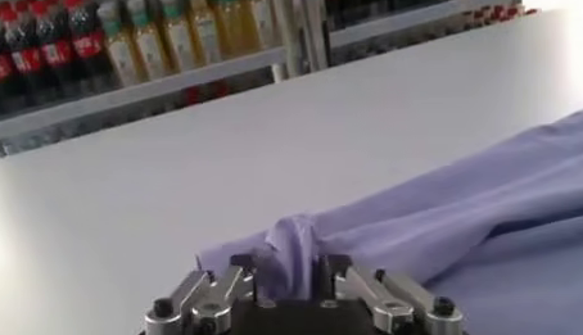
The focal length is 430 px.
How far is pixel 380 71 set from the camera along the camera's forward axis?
55.1cm

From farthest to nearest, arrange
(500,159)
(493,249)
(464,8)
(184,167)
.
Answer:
(464,8) > (184,167) > (500,159) > (493,249)

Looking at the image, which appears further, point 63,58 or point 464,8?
point 464,8

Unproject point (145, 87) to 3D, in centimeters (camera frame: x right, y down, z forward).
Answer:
(-35.6, -19.4, 100.9)

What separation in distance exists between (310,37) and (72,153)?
2.116 feet

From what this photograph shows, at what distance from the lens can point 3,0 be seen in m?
1.143

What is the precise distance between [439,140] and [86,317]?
301 millimetres

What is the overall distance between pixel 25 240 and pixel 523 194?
0.377 metres

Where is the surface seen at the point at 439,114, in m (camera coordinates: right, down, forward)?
(0.142, -0.051, 0.415)

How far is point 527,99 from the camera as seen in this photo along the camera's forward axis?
41.0cm

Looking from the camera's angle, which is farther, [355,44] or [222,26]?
[355,44]

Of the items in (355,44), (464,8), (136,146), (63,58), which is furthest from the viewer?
(355,44)

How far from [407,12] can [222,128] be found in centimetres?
84.3

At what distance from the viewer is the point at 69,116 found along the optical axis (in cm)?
98.6

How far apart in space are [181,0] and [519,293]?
3.262 ft

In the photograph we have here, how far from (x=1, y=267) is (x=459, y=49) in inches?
22.28

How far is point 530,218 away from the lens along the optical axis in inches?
10.30

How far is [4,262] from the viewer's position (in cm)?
31.7

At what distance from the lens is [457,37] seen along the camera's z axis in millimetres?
618

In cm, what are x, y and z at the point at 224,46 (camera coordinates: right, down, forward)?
(-17.2, -30.6, 106.2)

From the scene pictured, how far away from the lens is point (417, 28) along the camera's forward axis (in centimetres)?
142.8

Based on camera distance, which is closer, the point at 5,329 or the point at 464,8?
the point at 5,329

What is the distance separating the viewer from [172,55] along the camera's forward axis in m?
1.033
